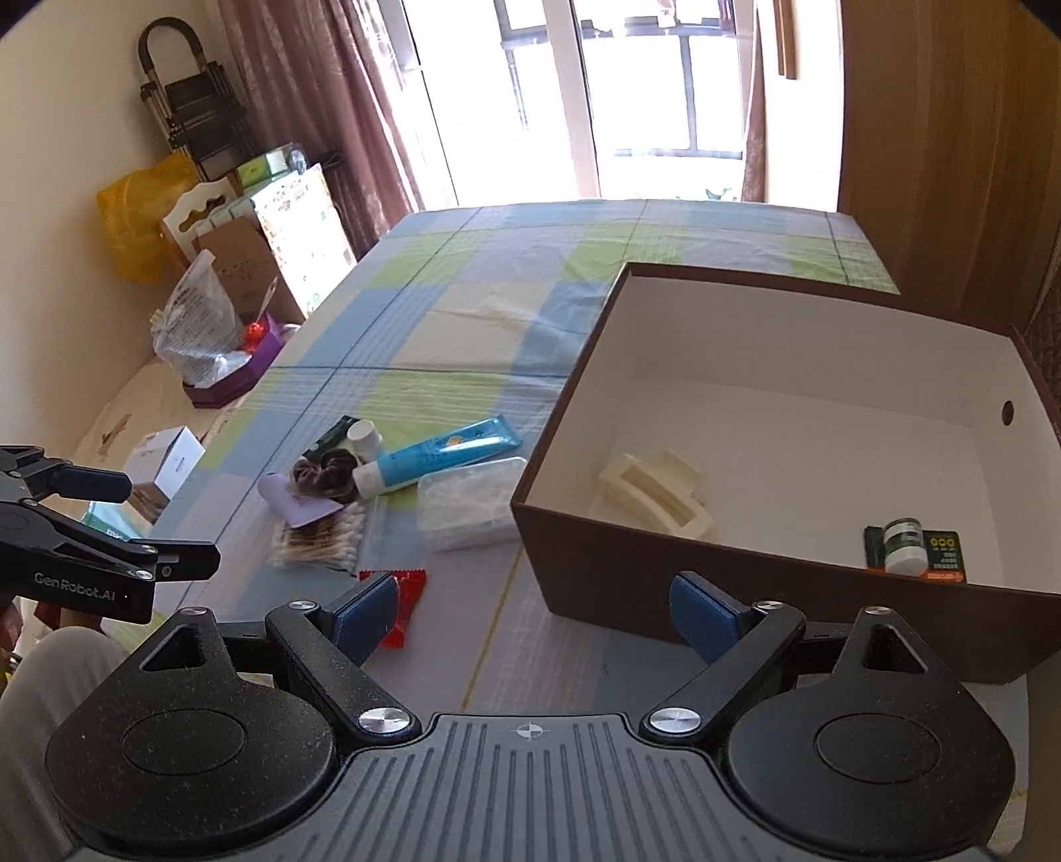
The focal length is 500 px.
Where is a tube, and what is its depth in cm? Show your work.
Position in the image: (488, 438)
Endpoints: (355, 483), (512, 430)
Size in pixels = √((512 − 355)² + (483 − 430)²) = 166 px
Physical size ≈ 13.7 cm
Distance from the camera = focal length × physical size / size in pixels = 500 × 13.7 / 166 = 41.3 cm
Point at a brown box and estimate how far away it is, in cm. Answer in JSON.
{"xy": [827, 411], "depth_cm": 35.9}
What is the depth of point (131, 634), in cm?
33.6
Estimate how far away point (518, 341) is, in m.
0.507
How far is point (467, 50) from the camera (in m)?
1.397
